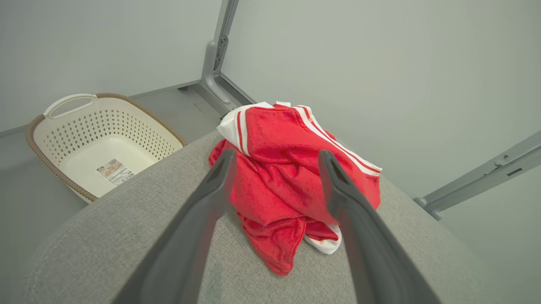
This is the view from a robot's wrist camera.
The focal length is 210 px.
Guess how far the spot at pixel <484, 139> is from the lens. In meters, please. 0.530
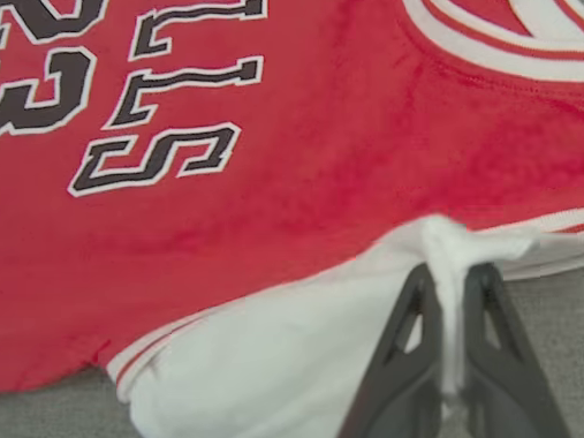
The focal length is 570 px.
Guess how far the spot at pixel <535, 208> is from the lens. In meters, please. 0.182
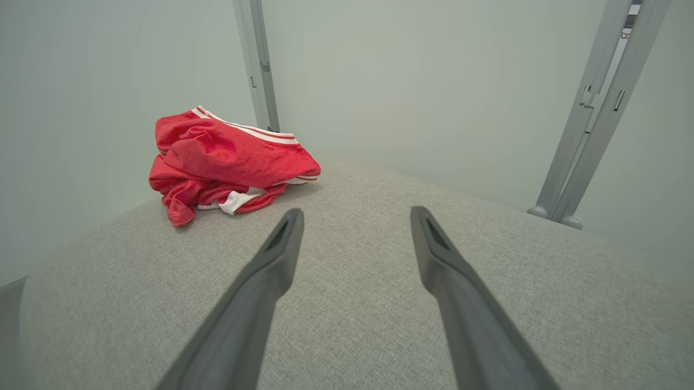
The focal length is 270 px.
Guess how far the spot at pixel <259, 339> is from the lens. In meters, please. 0.067
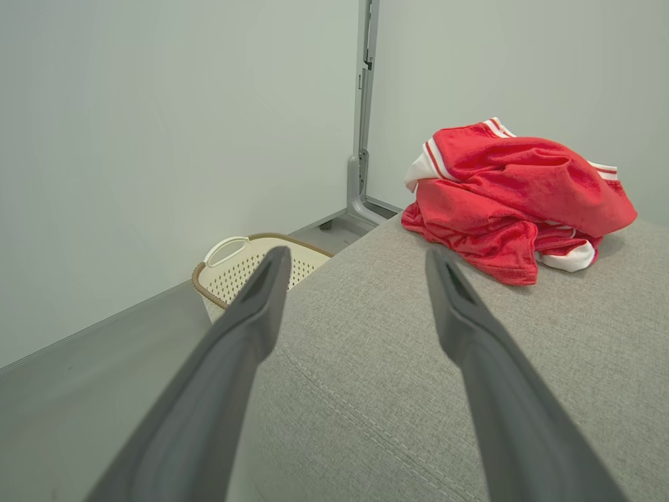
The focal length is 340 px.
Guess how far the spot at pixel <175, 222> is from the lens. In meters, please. 0.679
